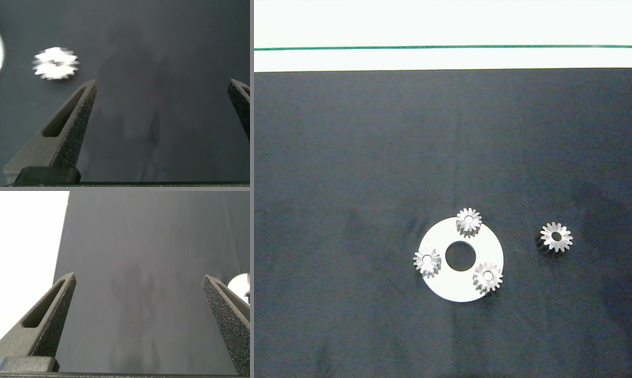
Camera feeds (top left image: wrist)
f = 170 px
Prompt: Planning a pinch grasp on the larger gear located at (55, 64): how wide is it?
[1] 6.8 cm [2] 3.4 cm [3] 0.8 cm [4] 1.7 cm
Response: [1]

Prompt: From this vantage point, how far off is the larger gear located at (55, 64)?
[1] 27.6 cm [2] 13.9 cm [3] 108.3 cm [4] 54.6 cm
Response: [1]

